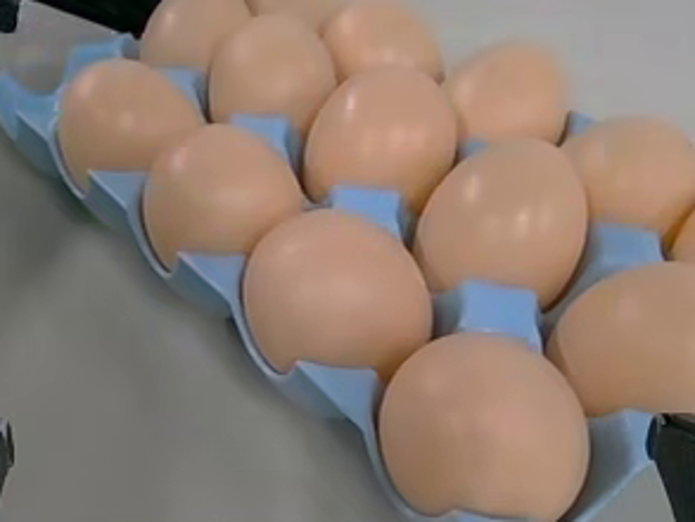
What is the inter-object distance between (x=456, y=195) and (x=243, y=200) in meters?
0.054

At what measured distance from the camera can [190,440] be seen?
226 mm

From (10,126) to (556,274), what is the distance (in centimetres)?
17.3

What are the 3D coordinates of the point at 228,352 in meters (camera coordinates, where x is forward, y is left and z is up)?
(0.254, 0.033, -0.025)

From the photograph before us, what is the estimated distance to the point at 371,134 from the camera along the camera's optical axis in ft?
0.876

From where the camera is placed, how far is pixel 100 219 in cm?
27.9

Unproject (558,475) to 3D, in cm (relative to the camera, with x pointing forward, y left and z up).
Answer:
(18.7, -4.2, -4.3)

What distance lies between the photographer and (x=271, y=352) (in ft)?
0.704

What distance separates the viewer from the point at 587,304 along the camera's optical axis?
0.222 metres

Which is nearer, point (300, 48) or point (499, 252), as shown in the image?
point (499, 252)

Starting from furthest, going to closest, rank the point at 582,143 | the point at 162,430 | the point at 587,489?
the point at 582,143, the point at 162,430, the point at 587,489

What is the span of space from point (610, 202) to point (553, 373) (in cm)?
7.7

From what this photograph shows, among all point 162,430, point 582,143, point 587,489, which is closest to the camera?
point 587,489

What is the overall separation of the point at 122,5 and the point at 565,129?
167 mm

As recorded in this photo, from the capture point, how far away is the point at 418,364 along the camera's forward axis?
19.2 cm

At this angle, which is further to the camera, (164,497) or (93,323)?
(93,323)

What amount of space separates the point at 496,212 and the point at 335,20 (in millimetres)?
118

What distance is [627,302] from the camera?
219 mm

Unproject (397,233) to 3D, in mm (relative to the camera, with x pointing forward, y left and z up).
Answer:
(243, -12, 7)

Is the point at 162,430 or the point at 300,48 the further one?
the point at 300,48

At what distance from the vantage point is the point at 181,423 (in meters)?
0.231

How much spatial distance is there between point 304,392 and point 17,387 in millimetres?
78

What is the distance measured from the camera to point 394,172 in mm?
264
